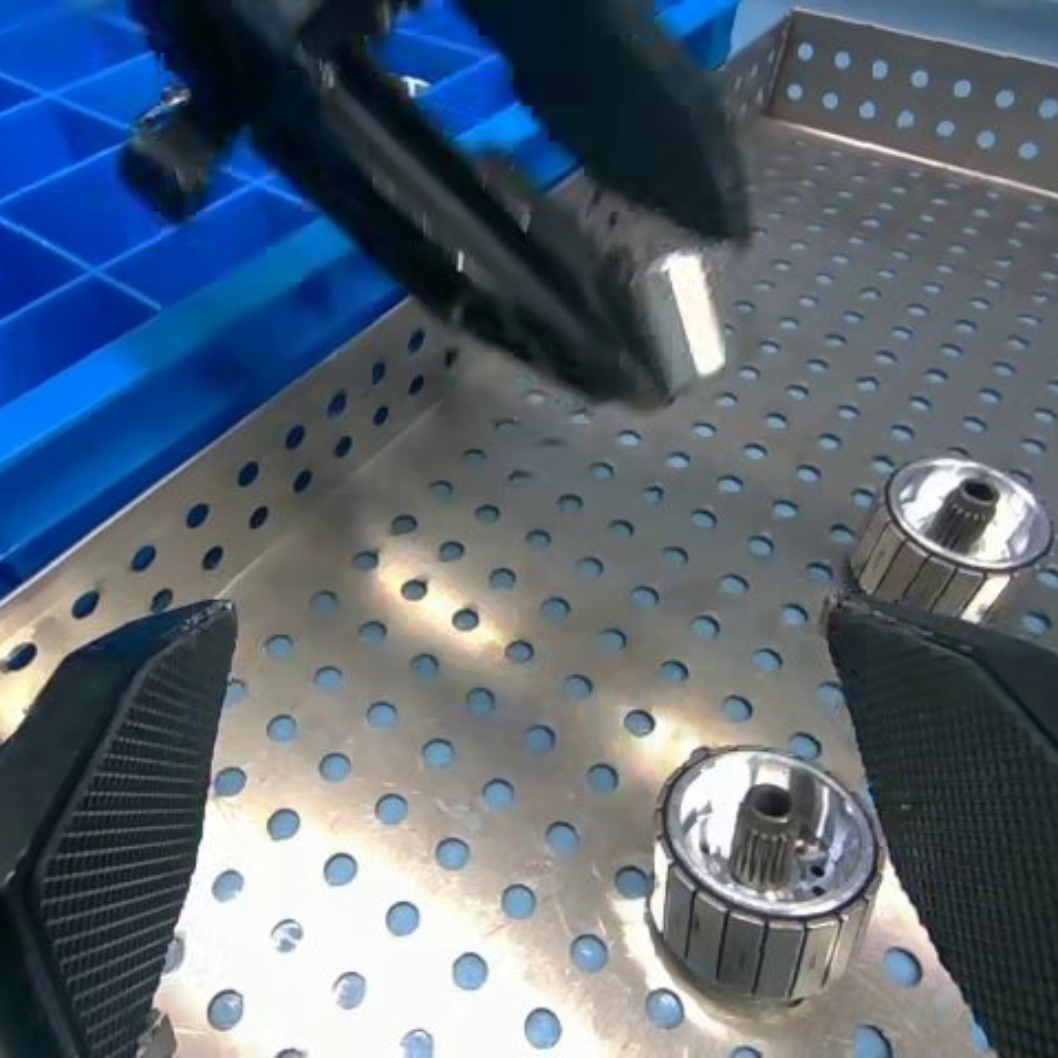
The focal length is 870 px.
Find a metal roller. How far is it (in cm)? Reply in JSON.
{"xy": [768, 854], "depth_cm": 14.4}
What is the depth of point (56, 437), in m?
0.171
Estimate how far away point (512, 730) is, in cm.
19.3
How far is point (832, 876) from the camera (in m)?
0.141
